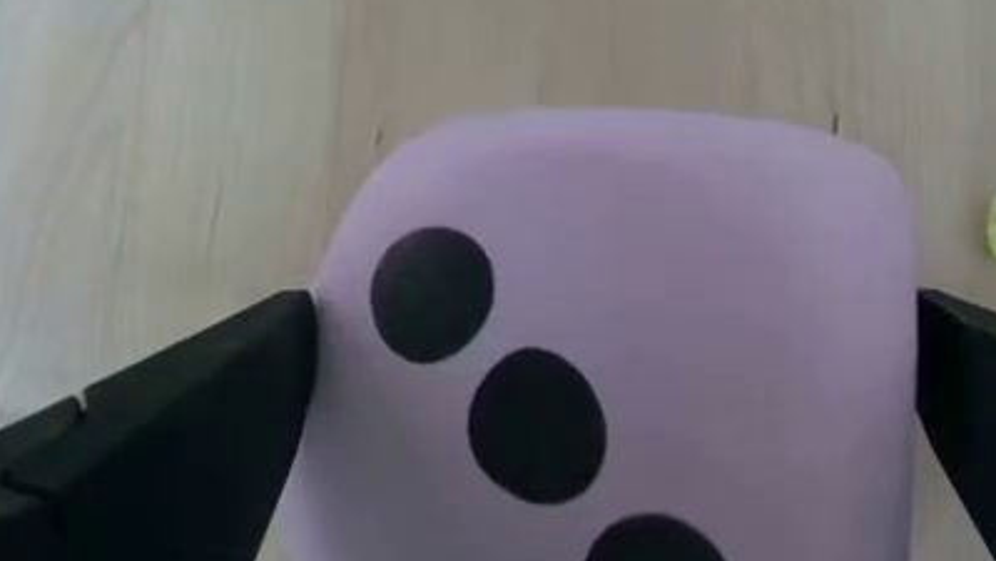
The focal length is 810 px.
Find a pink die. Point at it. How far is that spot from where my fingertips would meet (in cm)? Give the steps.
Where the fingertips would meet: pixel (621, 326), depth ≈ 10.9 cm
Pink die: pixel (603, 465), depth ≈ 9.8 cm
Ahead = object depth − fingertip depth = 9.8 − 10.9 = -1.1 cm
Right of the fingertips ≈ -0.3 cm
Down from the fingertips ≈ 1.5 cm
Straight-line distance = √(ahead² + right² + down²) = √((-1.1)² + (-0.3)² + 1.5²) = 1.9 cm
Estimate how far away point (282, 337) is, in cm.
9.5
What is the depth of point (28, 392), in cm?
18.4
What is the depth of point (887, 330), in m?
0.096
